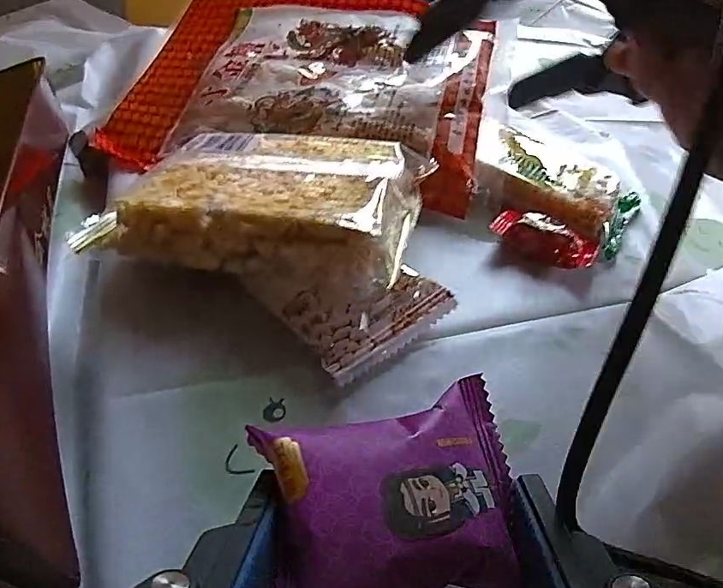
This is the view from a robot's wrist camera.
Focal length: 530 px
Length of the straight line joining the purple packet at [394, 517] and the surface at [273, 291]? No need to be exact. Don't use digits.
Answer:
Four inches.
Has the surface at [151, 269] got more than 10 inches of space between it and the camera? Reply YES or NO.
Answer:
NO.
Give an estimate of the distance between the surface at [151, 269] and the tabletop at [702, 398]. No need to be exact. Don't use digits.
Answer:
Eight inches.
Check: the surface at [273, 291] nearer than 20 inches to camera? Reply YES or NO.
Answer:
YES.
distance from camera to the surface at [100, 305]? No need to be exact. Don't use digits.
Answer:
Seven inches.
what depth is the tabletop at [702, 398] at
No need to be exact. Don't use digits.
Answer:
Six inches.
